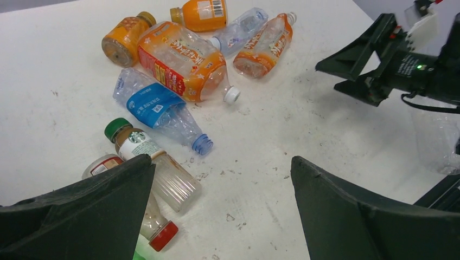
If the gripper's shell got scuffed by the orange bottle near x=202, y=14, which side, right or left in the camera's view, would the scuff least likely be on?

right

Would packing the orange bottle near x=202, y=14 away shrink the tally of items left of the gripper in the camera's view?

yes

